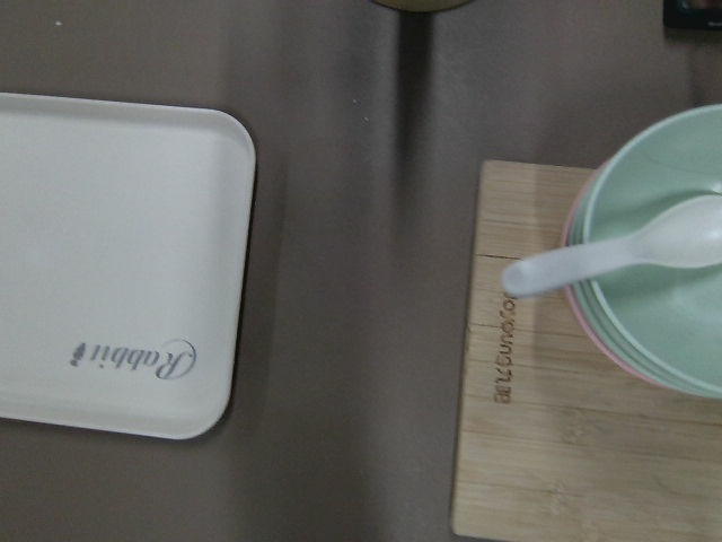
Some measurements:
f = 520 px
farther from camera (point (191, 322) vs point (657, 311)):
point (191, 322)
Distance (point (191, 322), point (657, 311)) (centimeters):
28.6
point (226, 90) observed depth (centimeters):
36.9
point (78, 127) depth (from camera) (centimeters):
37.2
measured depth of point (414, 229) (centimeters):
35.3
